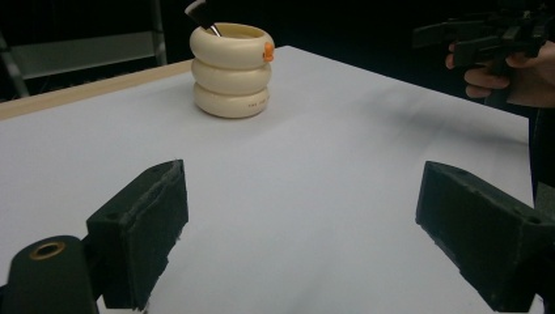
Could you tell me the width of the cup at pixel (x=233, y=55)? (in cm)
9.6
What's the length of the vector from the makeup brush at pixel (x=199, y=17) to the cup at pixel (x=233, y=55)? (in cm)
6.8
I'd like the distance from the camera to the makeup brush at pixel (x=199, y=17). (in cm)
33.3
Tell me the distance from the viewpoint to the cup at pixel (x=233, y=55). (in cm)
31.7
